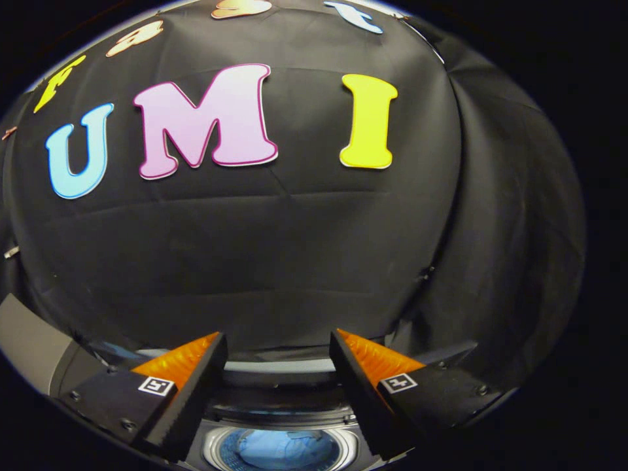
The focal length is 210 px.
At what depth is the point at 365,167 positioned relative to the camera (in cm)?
51.5

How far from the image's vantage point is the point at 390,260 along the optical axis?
2.182ft

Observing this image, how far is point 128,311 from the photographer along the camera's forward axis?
0.54 metres

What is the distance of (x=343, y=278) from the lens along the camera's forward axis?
0.65 m

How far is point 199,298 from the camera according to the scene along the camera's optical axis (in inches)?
22.85

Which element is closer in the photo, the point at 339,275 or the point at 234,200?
the point at 234,200

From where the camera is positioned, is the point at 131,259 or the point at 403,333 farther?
the point at 403,333

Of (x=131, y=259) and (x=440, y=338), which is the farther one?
(x=440, y=338)

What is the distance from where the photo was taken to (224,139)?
40.6cm

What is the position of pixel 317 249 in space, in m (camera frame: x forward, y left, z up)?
(0.588, -0.011, -0.045)

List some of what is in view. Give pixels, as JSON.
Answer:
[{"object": "clothes", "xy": [275, 453]}, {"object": "grey raised panel", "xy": [27, 340]}, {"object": "washing machine", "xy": [275, 393]}]

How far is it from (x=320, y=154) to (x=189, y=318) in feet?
2.44

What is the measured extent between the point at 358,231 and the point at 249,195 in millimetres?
318

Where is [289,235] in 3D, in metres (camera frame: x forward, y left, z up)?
(0.551, 0.064, 0.001)

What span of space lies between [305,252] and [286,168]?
10.44 inches

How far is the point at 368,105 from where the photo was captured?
1.435 feet

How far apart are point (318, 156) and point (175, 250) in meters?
0.48

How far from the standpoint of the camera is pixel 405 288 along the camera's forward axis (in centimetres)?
75.0
